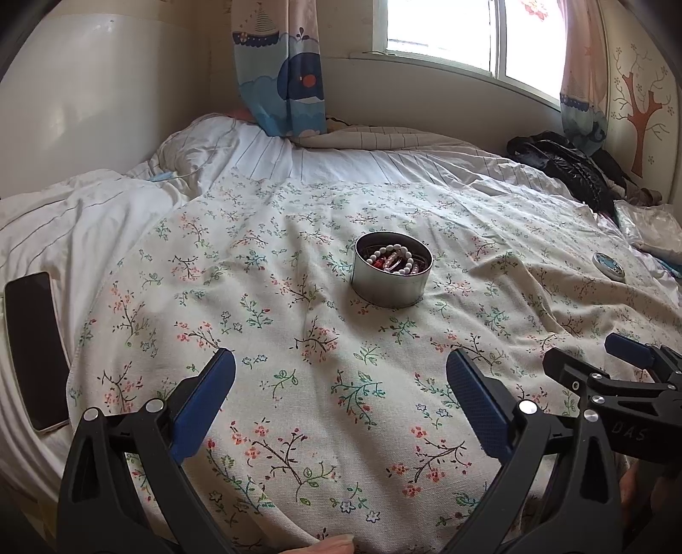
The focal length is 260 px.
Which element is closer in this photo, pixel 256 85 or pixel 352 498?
pixel 352 498

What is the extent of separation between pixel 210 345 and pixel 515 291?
37.7 centimetres

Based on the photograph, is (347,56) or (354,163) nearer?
(354,163)

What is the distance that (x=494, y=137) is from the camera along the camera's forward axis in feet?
3.290

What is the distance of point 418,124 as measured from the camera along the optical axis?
1.009m

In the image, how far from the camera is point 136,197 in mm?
334

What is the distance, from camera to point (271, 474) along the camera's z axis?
13.7 cm

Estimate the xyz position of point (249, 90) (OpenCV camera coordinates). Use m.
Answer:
(-0.331, -0.699, 0.759)

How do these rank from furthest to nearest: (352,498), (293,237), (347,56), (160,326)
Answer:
(347,56), (293,237), (160,326), (352,498)

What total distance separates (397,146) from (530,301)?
798 mm

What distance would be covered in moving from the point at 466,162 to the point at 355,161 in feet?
1.314

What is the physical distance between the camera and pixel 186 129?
0.659 meters

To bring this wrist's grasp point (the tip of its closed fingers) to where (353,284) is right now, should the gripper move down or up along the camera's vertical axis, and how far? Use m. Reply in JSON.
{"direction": "up", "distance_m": 0.027}

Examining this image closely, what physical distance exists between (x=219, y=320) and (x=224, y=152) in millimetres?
570

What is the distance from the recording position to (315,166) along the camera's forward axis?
2.465 ft

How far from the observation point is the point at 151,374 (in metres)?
0.162

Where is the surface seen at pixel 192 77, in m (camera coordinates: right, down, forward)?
(-0.635, -0.873, 0.759)

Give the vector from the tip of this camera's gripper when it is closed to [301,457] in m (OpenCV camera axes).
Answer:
(-0.026, 0.091, 0.021)

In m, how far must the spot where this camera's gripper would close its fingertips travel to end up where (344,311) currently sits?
0.165

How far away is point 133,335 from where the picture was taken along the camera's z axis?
19.4 centimetres

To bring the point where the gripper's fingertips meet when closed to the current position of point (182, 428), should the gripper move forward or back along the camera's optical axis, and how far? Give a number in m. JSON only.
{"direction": "back", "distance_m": 0.070}

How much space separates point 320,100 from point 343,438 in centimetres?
106.8

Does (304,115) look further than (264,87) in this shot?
Yes

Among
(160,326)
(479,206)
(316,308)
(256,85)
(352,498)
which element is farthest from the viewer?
(256,85)

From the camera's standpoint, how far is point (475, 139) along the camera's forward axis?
1.024m

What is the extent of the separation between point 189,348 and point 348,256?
252mm

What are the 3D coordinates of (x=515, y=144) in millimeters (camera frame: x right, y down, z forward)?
(849, -641, 930)
